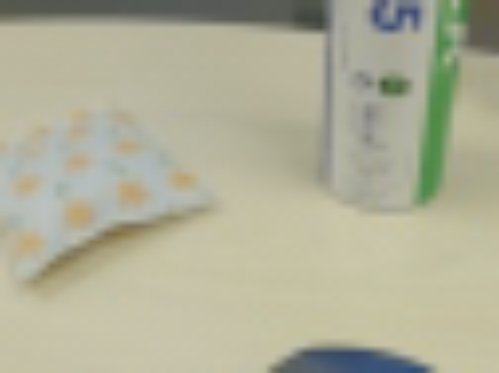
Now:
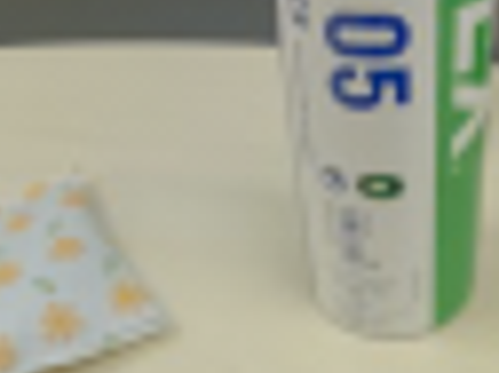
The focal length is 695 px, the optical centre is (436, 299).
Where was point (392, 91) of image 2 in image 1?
[409, 20]
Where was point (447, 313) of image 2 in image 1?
[424, 195]
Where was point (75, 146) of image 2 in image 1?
[103, 90]
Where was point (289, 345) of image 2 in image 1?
[308, 215]
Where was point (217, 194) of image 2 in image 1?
[235, 123]
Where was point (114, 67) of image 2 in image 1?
[124, 36]
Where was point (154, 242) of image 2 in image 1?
[189, 152]
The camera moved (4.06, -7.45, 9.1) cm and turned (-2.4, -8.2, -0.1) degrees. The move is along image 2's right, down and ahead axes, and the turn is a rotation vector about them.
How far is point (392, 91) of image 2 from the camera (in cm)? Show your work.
In image 1: (409, 20)
Lens distortion: too large to triangulate
Estimated depth ≈ 18.3 cm
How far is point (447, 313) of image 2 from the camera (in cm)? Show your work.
In image 1: (424, 195)
Lens distortion: small
Corrected for the turn = (424, 195) rotated by (2.4, 8.2, 0.1) degrees = (524, 164)
Parallax in y = 164 - 313 = -149 px
Pixels from centre = 164 - 299 = -135 px
Depth = (focal length × move down - pixels from centre × move ahead) / parallax = (695 × (-7.45) - (-135) × 9.1) / (-149) = (-5177.75 - (-1228.5)) / (-149) = -3949.25 / (-149) = 26.5 cm
